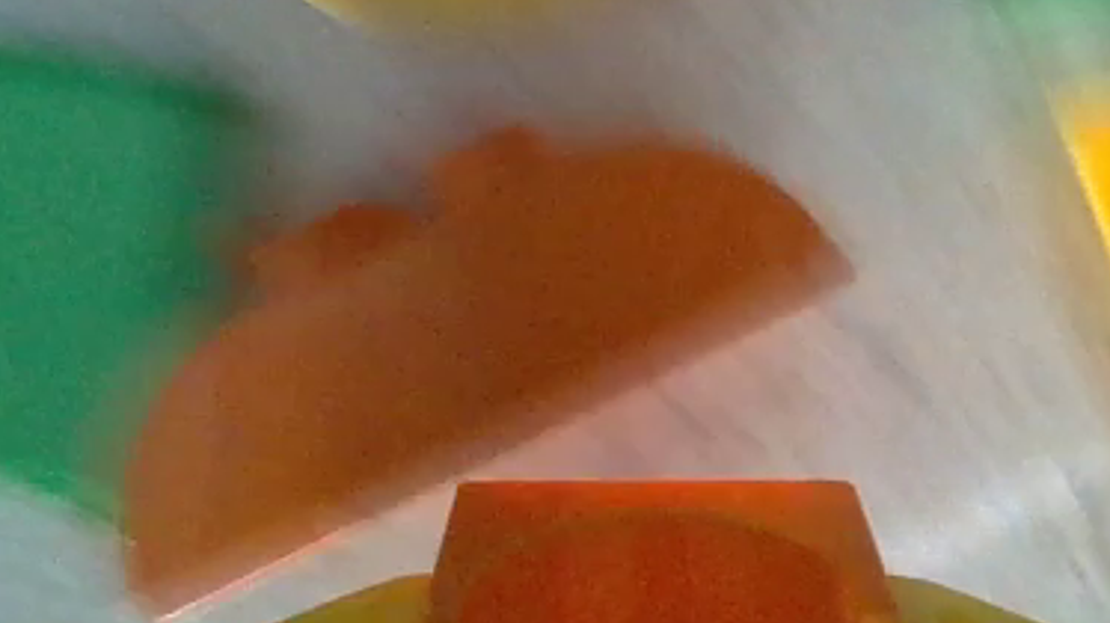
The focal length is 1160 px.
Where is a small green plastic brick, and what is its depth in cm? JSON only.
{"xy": [57, 191], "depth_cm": 10.3}
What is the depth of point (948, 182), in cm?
12.5
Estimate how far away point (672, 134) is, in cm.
12.2
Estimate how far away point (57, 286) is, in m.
0.104
